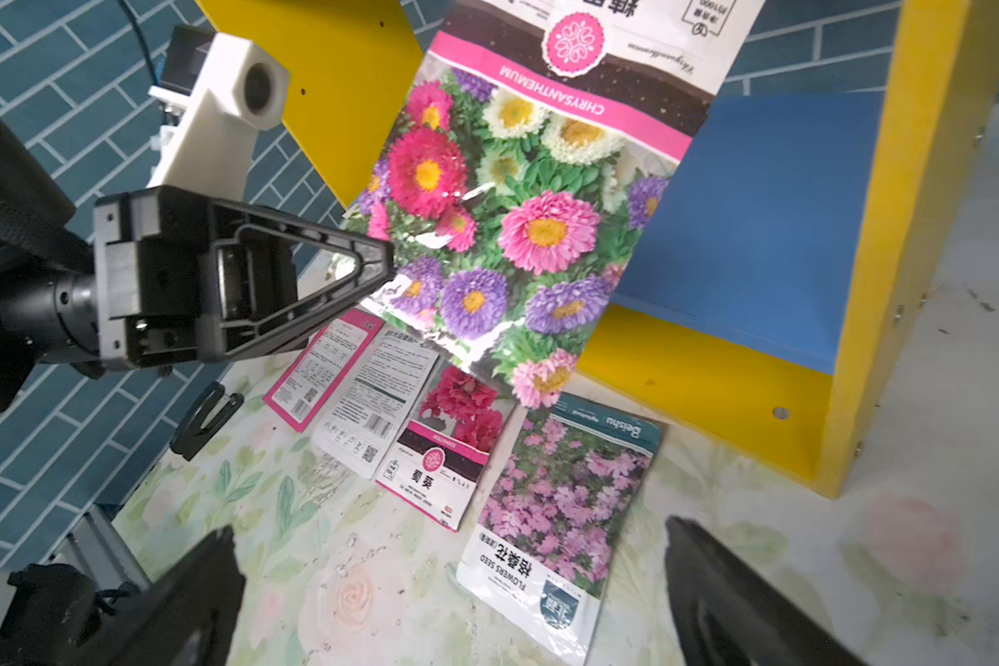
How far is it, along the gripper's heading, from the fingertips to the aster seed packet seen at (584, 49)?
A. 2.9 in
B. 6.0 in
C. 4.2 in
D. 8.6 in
B
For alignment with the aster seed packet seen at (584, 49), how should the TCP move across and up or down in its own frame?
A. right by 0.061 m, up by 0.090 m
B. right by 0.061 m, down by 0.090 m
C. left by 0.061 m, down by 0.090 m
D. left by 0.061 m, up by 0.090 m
A
